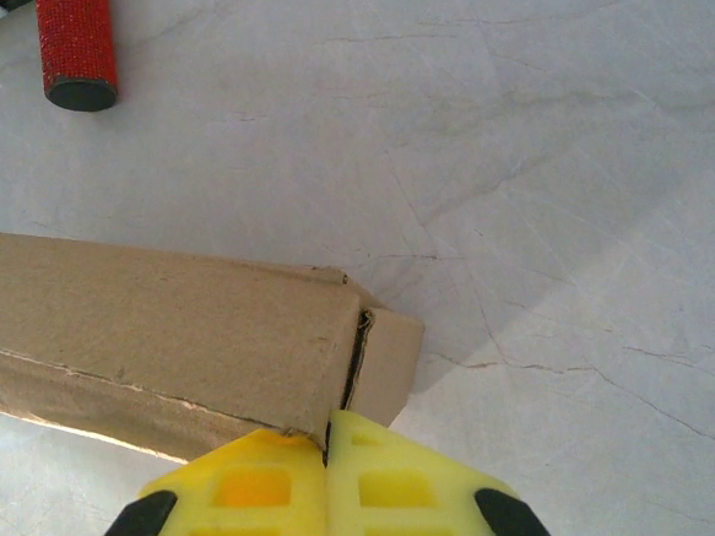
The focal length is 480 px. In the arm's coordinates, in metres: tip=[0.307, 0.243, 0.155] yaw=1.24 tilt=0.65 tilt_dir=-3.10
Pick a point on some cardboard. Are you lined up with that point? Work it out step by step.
Cardboard: at (168, 353)
Spot straight below the gripper: (403, 370)
Gap right in the picture ≈ -0.031 m
Gap up in the picture ≈ 0.016 m
Picture right, in the arm's axes = (cos(yaw), sin(yaw)) = (cos(1.24), sin(1.24)) = (0.325, 0.946)
Picture up, in the arm's axes = (-sin(yaw), cos(yaw)) = (-0.946, 0.325)
Move = gap right × picture right + gap up × picture up = -0.031 × (0.325, 0.946) + 0.016 × (-0.946, 0.325) = (-0.025, -0.024) m
Goal = tip + move = (0.307, 0.243) + (-0.025, -0.024) = (0.282, 0.219) m
Distance to move = √((-0.025)² + (-0.024)²) = 0.035 m
Lined up (within 0.02 m)? 0.035 ≥ 0.02, so no
